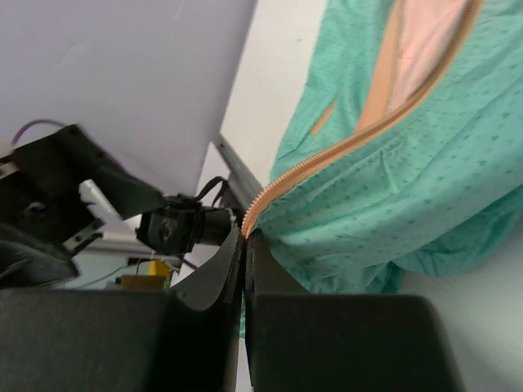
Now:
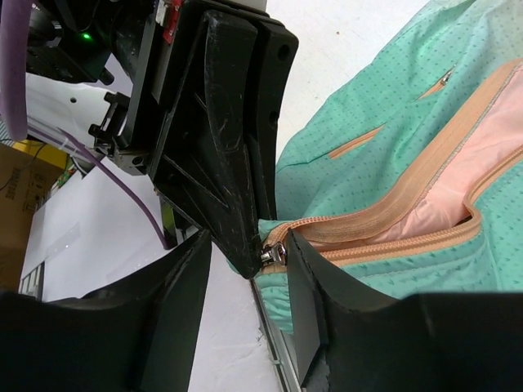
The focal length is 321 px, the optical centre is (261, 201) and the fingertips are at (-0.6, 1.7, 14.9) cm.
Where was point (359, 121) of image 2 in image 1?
[328, 91]
